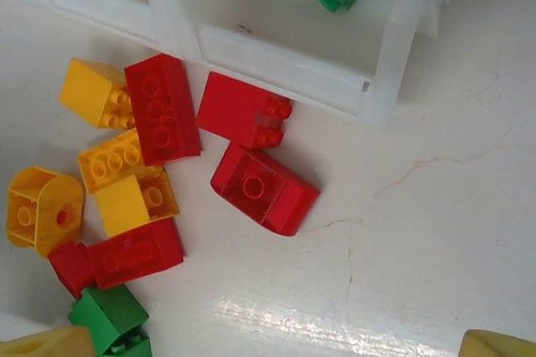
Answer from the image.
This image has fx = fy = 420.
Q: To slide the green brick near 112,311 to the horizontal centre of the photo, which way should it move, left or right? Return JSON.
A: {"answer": "right"}
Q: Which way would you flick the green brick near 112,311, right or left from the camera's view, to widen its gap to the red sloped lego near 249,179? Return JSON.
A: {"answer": "left"}
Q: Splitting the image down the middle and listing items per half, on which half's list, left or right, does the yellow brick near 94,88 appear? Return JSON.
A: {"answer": "left"}
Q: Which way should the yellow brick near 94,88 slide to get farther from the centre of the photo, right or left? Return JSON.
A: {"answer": "left"}
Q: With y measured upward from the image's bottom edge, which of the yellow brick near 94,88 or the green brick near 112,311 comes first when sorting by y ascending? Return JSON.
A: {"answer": "the green brick"}
